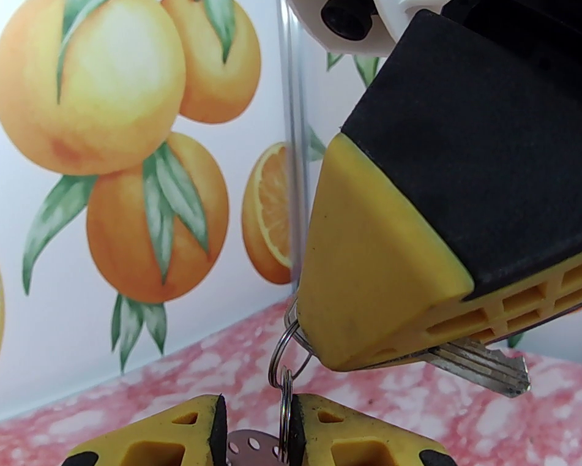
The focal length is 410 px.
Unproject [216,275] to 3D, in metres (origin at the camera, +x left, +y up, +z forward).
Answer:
(0.130, -0.076, 0.727)

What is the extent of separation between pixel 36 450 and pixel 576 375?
0.759 meters

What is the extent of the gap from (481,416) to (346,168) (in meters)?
0.518

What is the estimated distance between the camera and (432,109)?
6.0cm

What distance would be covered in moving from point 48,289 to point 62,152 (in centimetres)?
19.0

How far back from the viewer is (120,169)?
55.5 cm

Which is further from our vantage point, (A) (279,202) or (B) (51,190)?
(A) (279,202)

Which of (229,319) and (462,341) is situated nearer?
(462,341)

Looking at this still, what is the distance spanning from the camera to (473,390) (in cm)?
50.5

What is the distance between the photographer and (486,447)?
0.395m

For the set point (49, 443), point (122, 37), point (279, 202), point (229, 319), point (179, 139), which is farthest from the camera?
point (279, 202)

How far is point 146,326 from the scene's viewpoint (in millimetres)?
627

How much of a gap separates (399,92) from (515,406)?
1.807 ft

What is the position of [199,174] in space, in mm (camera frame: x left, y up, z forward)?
(149, 95, 667)

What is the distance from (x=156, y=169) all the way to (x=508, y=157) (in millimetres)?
604

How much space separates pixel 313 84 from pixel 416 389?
577mm

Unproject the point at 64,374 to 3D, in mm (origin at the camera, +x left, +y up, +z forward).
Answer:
(332, -219, 522)

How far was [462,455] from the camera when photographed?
0.391 meters

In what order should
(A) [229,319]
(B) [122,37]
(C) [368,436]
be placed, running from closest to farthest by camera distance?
1. (C) [368,436]
2. (B) [122,37]
3. (A) [229,319]

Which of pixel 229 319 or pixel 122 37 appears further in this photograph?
pixel 229 319

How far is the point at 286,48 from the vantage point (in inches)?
29.77

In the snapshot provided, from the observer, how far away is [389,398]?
1.698 ft

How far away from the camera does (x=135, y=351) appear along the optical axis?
61.7 cm
